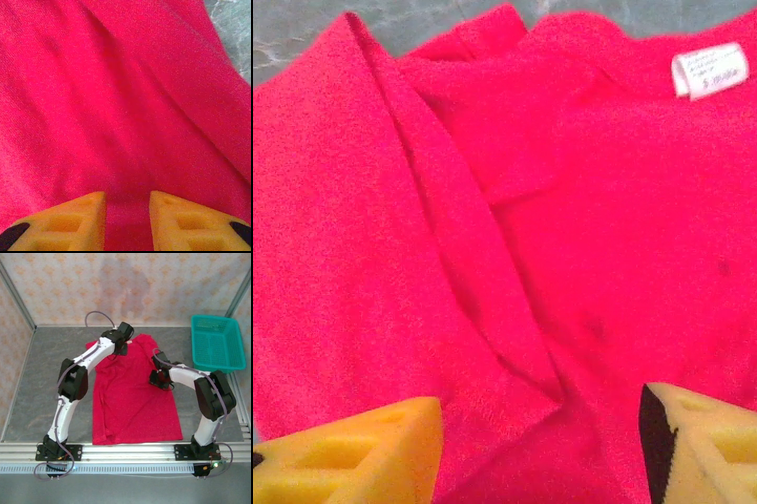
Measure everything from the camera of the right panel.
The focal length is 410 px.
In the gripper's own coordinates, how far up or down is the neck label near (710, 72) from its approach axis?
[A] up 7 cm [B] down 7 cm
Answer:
A
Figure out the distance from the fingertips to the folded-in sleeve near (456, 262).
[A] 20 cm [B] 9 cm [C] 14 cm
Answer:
B
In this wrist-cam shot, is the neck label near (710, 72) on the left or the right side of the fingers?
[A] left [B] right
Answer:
B
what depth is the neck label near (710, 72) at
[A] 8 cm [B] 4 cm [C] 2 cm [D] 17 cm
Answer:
D
